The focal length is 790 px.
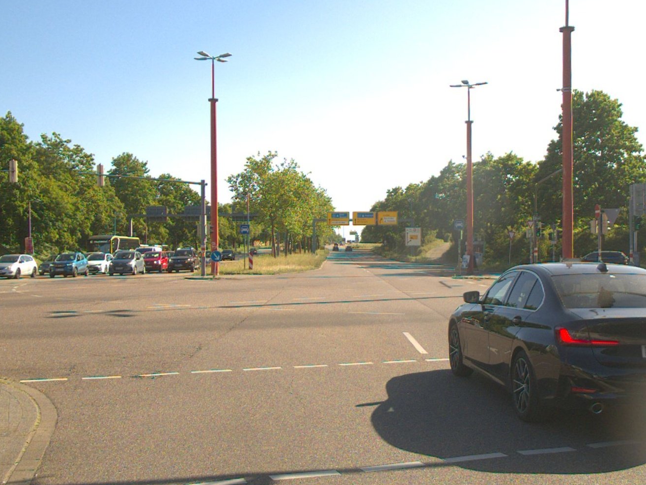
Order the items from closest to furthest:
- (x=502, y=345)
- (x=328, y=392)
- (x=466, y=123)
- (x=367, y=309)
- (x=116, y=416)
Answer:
1. (x=116, y=416)
2. (x=502, y=345)
3. (x=328, y=392)
4. (x=367, y=309)
5. (x=466, y=123)

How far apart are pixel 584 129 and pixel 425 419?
61.9 meters

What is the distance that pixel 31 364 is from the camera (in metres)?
11.1

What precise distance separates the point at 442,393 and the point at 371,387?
88cm

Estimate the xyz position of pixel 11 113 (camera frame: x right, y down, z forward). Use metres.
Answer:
(-25.82, -10.12, 66.11)

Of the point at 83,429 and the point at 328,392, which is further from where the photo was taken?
the point at 328,392

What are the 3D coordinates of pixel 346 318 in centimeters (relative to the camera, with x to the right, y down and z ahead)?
(53, 167, 1811)

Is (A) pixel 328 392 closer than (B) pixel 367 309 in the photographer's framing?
Yes

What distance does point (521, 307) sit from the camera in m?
7.98

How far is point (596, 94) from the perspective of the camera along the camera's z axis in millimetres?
67499

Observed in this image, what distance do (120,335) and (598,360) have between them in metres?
10.00

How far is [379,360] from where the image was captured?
11.5 meters

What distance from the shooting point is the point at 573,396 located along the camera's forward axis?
21.6ft

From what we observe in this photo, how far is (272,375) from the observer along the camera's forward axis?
10226mm

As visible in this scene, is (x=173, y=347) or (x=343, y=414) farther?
(x=173, y=347)

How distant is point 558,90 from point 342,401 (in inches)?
1041

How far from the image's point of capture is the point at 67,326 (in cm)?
1623

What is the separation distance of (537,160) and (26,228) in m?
49.8

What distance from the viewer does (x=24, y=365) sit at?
11.1 metres

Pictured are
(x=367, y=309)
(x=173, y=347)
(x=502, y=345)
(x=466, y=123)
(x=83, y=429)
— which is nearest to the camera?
(x=83, y=429)

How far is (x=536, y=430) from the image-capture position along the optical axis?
7094mm

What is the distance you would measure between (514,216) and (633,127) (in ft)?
43.7

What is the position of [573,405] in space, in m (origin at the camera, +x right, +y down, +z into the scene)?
(2.10, 1.30, 6.62)
